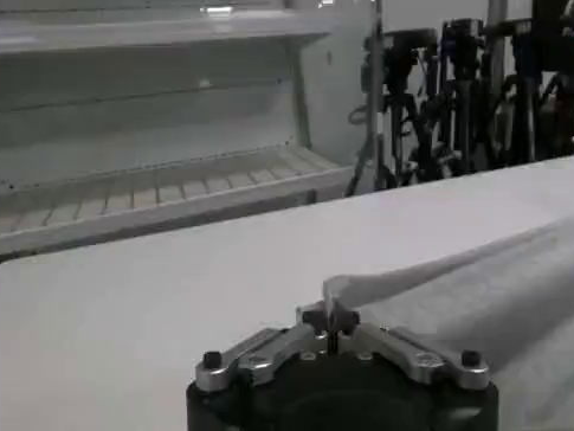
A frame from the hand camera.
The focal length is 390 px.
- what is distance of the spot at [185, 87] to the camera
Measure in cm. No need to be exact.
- 117 cm
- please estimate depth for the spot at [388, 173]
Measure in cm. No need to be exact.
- 122 cm
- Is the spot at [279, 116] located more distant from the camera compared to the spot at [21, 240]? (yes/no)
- yes
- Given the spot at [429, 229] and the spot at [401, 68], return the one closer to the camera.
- the spot at [429, 229]
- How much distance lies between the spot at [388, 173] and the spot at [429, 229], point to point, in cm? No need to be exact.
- 76 cm
